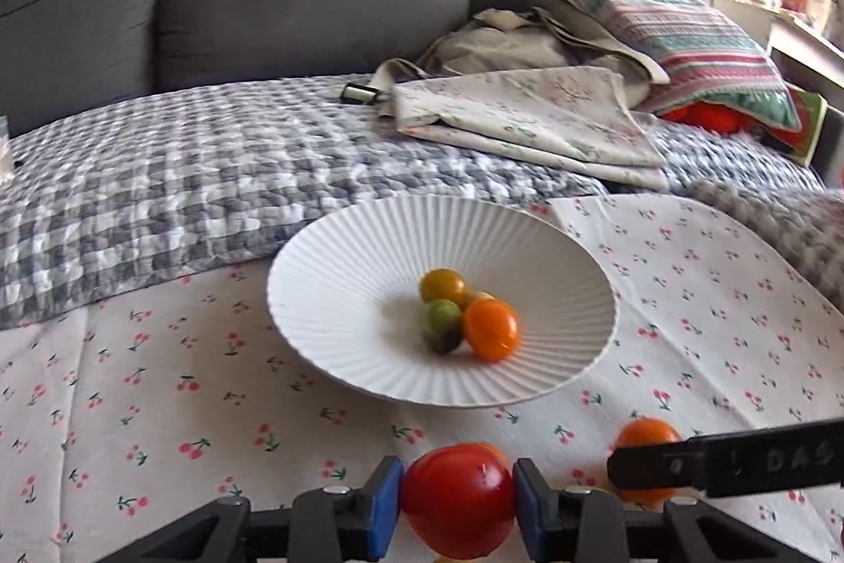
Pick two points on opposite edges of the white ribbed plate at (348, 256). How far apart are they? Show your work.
True span ≈ 21.0 cm
Edges: (268, 277), (619, 325)
Apparent span = sqrt((619 - 268)^2 + (325 - 277)^2) = 354 px
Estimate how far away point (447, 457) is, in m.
0.138
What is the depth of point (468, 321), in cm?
27.2
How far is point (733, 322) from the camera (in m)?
0.353
